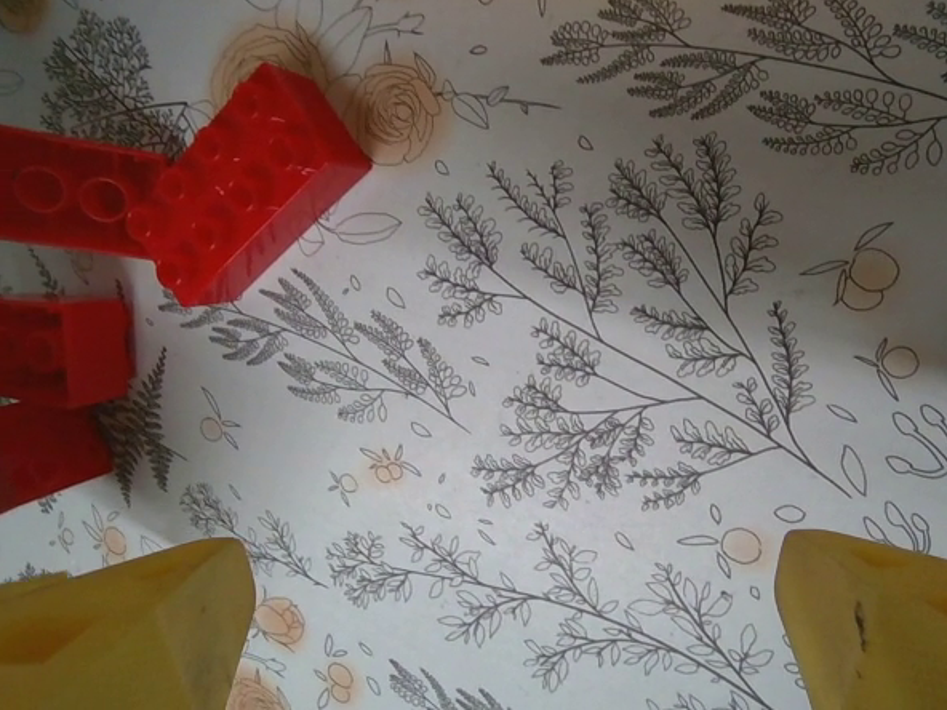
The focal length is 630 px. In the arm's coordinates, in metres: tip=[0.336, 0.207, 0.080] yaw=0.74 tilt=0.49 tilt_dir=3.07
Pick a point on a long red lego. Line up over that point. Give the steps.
Long red lego: at (59, 351)
Spot straight below the gripper: (603, 444)
Offset right in the picture ≈ -0.163 m
Offset up in the picture ≈ 0.022 m
Picture right, in the arm's axes = (cos(yaw), sin(yaw)) = (cos(0.74), sin(0.74)) = (0.738, 0.674)
Picture up, in the arm's axes = (-sin(yaw), cos(yaw)) = (-0.674, 0.738)
Move = offset right × picture right + offset up × picture up = -0.163 × (0.738, 0.674) + 0.022 × (-0.674, 0.738) = (-0.135, -0.094) m
Goal = tip + move = (0.336, 0.207) + (-0.135, -0.094) = (0.201, 0.113) m
Length of the move = √((-0.135)² + (-0.094)²) = 0.165 m
Lined up before the move (within 0.02 m)? 0.165 ≥ 0.02, so no
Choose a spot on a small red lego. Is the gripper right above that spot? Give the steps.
Small red lego: at (275, 157)
Spot straight below the gripper: (603, 444)
Offset right in the picture ≈ -0.074 m
Offset up in the picture ≈ 0.072 m
Picture right, in the arm's axes = (cos(yaw), sin(yaw)) = (cos(0.74), sin(0.74)) = (0.738, 0.674)
Picture up, in the arm's axes = (-sin(yaw), cos(yaw)) = (-0.674, 0.738)
Move = offset right × picture right + offset up × picture up = -0.074 × (0.738, 0.674) + 0.072 × (-0.674, 0.738) = (-0.103, 0.003) m
Goal = tip + move = (0.336, 0.207) + (-0.103, 0.003) = (0.233, 0.210) m
Length of the move = √((-0.103)² + 0.003²) = 0.103 m
Lined up (within 0.02 m)? 0.103 ≥ 0.02, so no
